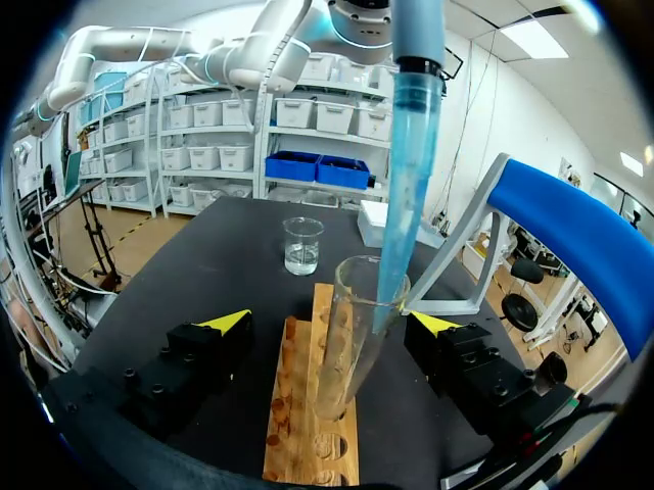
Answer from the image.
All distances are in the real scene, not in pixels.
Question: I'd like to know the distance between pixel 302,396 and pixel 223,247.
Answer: 0.33m.

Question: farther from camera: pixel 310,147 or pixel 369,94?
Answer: Pixel 310,147.

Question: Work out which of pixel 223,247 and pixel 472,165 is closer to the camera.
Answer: Pixel 223,247.

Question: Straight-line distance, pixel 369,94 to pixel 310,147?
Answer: 0.86m.

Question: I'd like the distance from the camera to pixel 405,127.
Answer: 0.06m.

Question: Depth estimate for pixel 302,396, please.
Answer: 0.17m.

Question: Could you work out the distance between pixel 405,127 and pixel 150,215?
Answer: 2.82m.

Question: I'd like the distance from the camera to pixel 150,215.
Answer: 1.87m.

